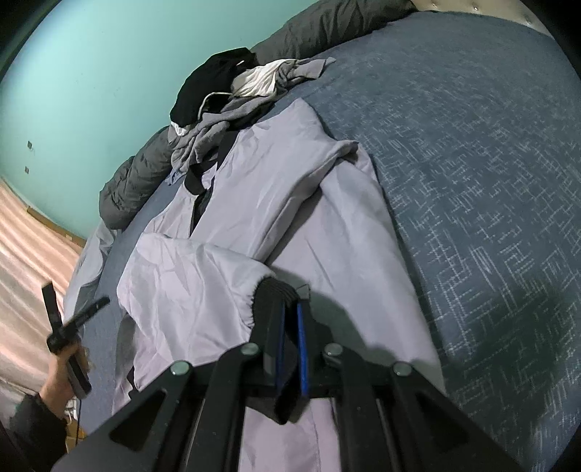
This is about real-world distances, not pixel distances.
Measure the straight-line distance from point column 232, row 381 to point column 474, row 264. Straight line: 0.146 meters.
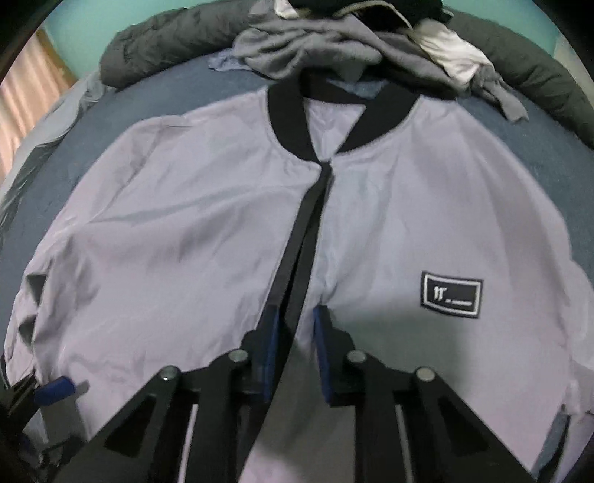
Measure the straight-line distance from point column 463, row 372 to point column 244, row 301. Straight line: 0.139 meters.
